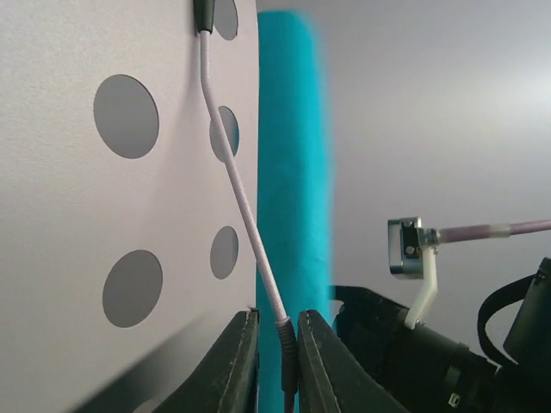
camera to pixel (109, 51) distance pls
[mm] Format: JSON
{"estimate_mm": 92}
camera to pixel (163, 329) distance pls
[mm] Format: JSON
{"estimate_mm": 112}
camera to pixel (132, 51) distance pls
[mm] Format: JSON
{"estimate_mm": 99}
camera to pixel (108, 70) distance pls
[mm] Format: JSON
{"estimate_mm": 92}
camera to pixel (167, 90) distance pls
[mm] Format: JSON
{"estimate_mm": 113}
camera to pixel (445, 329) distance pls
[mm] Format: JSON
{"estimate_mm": 604}
